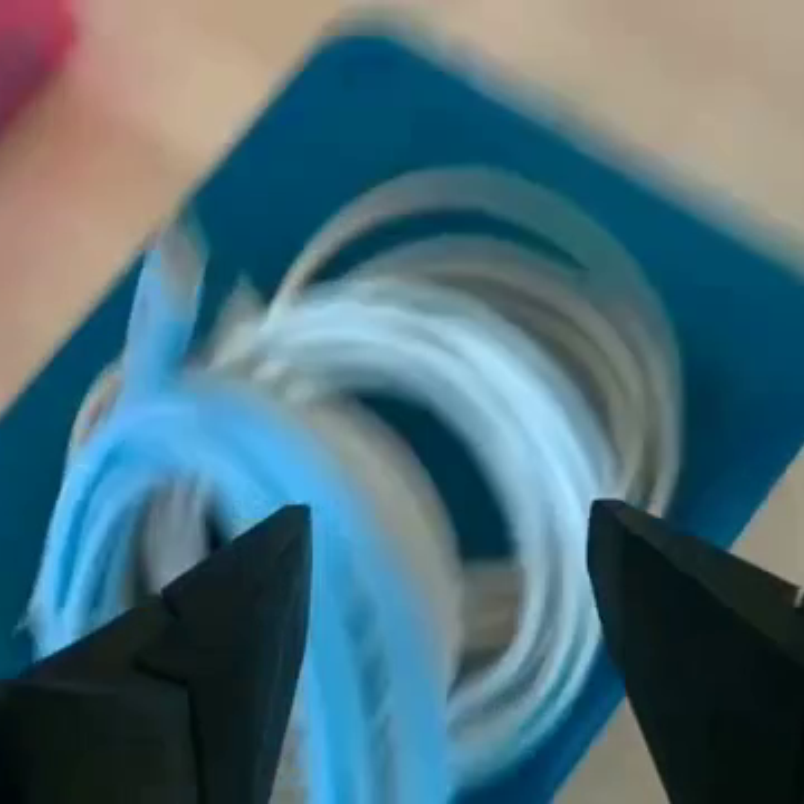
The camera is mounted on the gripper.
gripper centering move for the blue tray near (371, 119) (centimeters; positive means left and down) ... [1.3, -6.1]
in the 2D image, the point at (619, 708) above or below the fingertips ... below
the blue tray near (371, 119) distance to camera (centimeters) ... 24.5
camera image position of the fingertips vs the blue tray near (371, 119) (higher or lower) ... lower
